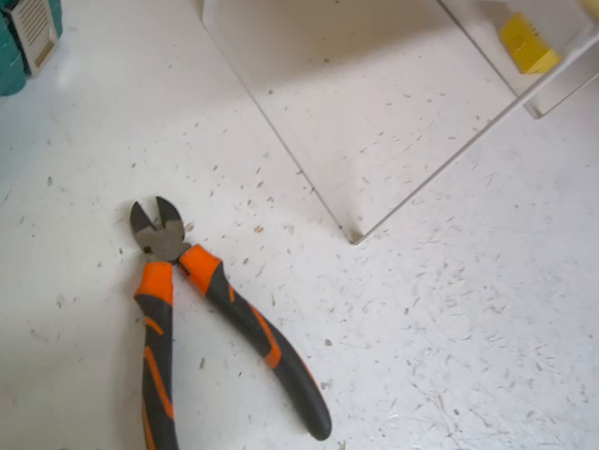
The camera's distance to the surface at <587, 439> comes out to 26.8 cm.
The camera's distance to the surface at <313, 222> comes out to 26.1 cm.
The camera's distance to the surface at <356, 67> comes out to 34.9 cm.
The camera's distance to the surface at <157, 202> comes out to 21.4 cm.
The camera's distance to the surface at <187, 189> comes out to 23.6 cm.
